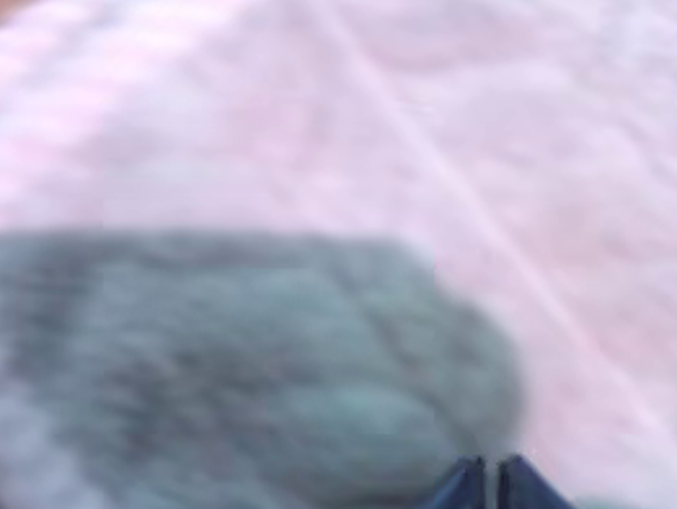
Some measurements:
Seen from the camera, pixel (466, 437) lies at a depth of 13.9 centimeters.
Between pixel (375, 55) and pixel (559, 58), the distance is 2.8 centimeters.
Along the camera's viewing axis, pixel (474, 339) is 14.0 centimeters out.
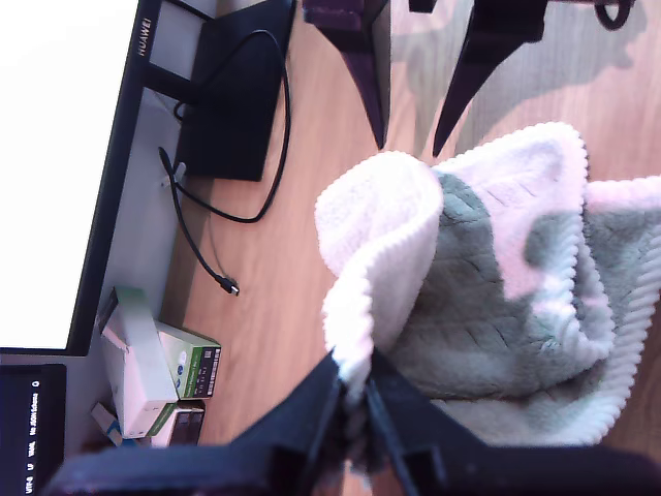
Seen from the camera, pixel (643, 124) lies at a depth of 21.9 centimeters.
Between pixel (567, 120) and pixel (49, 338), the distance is 39.8 centimeters.
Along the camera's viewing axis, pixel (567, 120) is 24.3 centimeters out.
